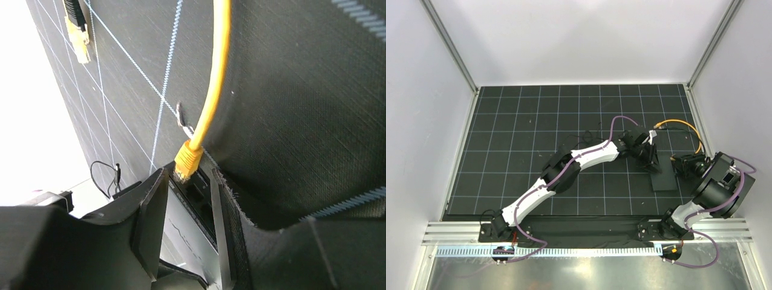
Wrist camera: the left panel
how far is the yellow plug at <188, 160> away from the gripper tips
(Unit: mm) The gap is 14 mm.
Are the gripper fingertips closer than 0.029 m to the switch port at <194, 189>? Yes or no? yes
